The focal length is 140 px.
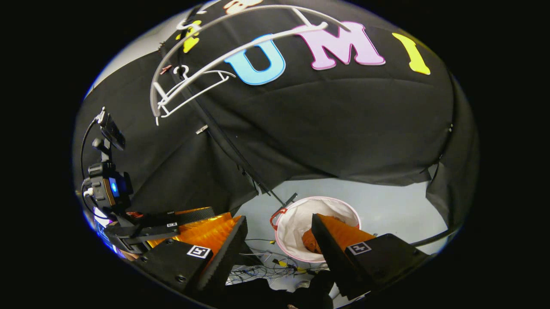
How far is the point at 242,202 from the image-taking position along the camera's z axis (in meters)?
1.407

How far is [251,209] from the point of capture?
127.5 centimetres

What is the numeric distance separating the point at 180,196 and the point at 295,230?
3.169ft

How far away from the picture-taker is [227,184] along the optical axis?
122.6cm

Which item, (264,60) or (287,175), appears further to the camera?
(287,175)

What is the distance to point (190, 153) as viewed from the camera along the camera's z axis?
903mm

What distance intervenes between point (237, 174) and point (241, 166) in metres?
0.100

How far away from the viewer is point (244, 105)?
2.499 feet

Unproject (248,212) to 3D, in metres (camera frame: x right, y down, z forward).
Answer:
(-0.281, 0.623, 1.257)

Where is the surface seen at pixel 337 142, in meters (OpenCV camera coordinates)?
(0.367, -0.104, 0.759)

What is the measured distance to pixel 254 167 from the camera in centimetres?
128.9

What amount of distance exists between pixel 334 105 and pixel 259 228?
114.3 cm

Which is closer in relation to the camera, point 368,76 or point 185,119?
point 368,76

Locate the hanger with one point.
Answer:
(189, 88)

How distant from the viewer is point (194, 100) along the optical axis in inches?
29.50

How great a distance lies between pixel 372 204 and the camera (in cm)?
75.7

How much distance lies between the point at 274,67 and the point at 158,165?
103.7 centimetres

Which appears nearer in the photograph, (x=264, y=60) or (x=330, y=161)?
(x=264, y=60)
